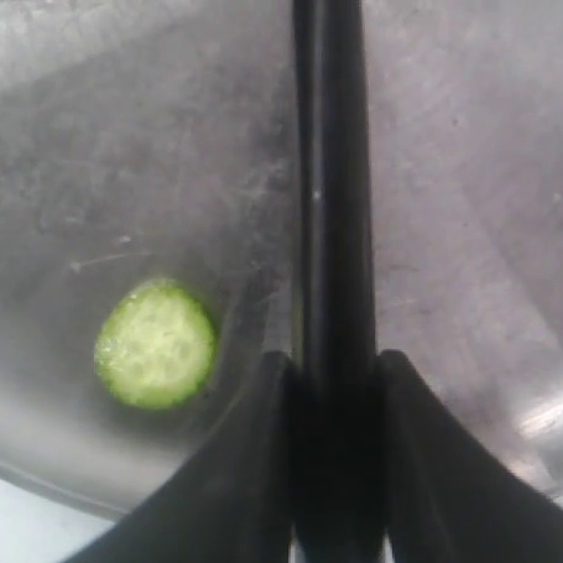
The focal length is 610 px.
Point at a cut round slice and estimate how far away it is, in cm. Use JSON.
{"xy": [155, 343], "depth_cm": 12.8}
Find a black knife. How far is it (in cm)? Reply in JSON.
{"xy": [332, 186], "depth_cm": 10.9}
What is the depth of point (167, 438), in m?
0.14
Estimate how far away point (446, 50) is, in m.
0.13
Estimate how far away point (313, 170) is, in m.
0.11
